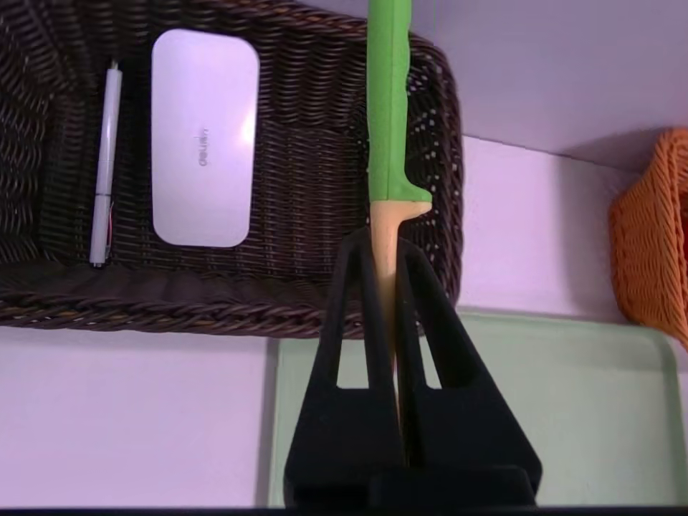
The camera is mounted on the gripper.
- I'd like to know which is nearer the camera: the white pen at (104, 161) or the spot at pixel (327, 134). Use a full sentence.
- The nearer to the camera, of the white pen at (104, 161) and the spot at pixel (327, 134), is the white pen at (104, 161).
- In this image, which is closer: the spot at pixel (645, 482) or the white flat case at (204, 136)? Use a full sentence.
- Measured from the camera, the closer of the spot at pixel (645, 482) and the white flat case at (204, 136) is the white flat case at (204, 136).
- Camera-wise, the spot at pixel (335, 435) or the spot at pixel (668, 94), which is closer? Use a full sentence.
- Measured from the camera, the closer of the spot at pixel (335, 435) and the spot at pixel (668, 94) is the spot at pixel (335, 435).
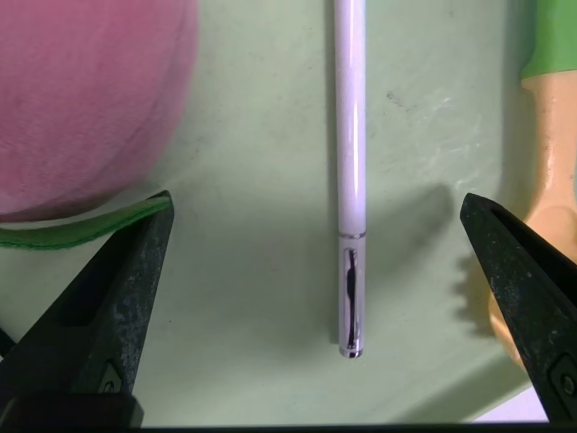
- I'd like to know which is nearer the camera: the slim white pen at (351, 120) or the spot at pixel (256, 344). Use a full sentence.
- The nearer to the camera, of the slim white pen at (351, 120) and the spot at pixel (256, 344), is the slim white pen at (351, 120).
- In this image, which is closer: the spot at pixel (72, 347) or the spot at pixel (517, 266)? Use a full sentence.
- Measured from the camera, the closer of the spot at pixel (72, 347) and the spot at pixel (517, 266) is the spot at pixel (72, 347).
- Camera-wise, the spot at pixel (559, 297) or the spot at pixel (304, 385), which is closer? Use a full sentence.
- Measured from the camera, the closer of the spot at pixel (559, 297) and the spot at pixel (304, 385) is the spot at pixel (559, 297).
